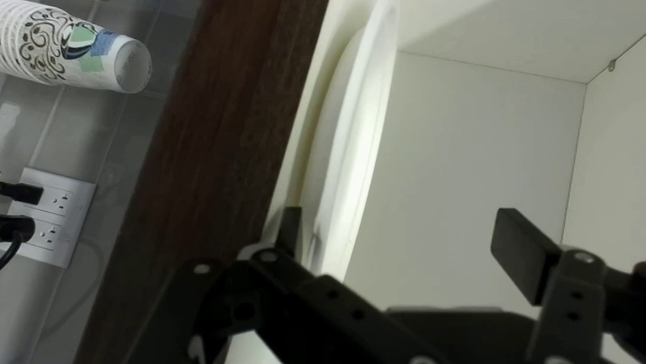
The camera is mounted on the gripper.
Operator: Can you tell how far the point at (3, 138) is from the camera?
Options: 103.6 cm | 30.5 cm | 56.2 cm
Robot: 56.2 cm
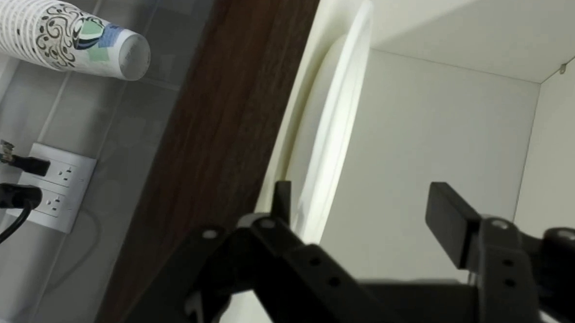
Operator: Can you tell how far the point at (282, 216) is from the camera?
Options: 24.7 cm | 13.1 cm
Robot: 13.1 cm
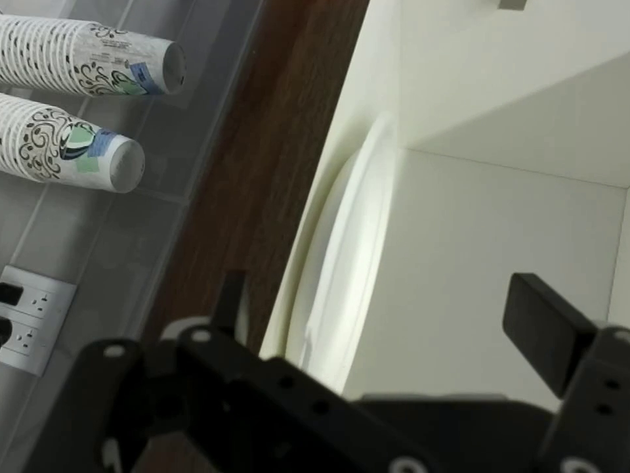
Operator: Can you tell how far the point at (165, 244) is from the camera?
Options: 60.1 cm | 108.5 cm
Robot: 60.1 cm
